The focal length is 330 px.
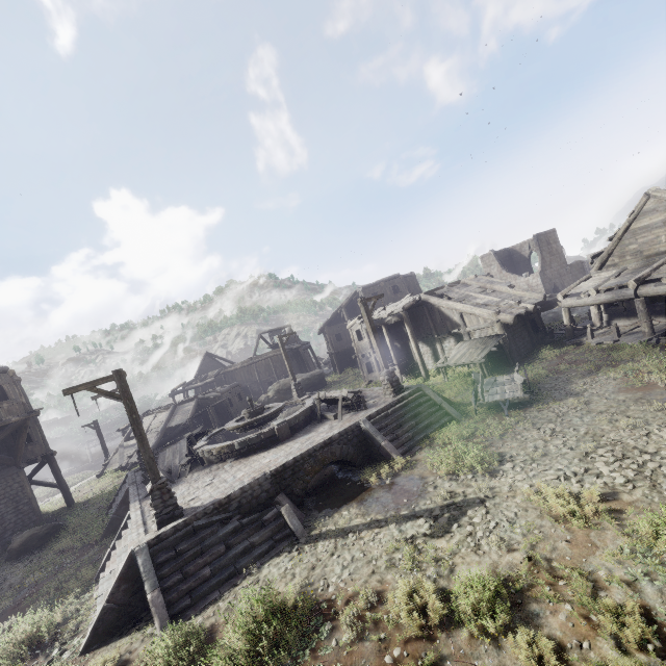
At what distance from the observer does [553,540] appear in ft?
21.4

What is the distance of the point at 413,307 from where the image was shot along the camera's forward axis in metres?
24.6

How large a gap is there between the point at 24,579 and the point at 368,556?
15.4 metres

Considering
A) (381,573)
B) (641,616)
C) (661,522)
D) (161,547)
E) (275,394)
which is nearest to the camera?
(641,616)

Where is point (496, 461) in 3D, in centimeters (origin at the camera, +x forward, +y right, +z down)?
(966, 476, 373)

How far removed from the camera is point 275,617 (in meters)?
6.61

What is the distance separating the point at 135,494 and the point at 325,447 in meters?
8.32

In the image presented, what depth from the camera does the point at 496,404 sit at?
1369 cm

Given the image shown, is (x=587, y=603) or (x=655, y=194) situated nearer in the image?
(x=587, y=603)

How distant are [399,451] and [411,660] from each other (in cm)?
725

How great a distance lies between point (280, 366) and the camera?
1708 inches

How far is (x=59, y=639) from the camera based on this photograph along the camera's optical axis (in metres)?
8.77

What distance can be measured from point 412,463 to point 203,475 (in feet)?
27.4

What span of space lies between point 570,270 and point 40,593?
5103 centimetres

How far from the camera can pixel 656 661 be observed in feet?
14.1

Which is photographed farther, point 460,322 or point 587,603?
point 460,322

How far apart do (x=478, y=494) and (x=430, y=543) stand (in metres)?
2.03

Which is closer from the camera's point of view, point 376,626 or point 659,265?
point 376,626

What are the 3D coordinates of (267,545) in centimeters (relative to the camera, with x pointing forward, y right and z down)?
(933, -182, 596)

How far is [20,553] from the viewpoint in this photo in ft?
52.6

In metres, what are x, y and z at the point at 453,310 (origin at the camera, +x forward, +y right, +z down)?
(22.16, 8.00, -1.49)

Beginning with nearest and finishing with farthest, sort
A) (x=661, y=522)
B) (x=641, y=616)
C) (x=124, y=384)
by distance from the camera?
(x=641, y=616)
(x=661, y=522)
(x=124, y=384)

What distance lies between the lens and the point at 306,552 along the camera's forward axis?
877 centimetres
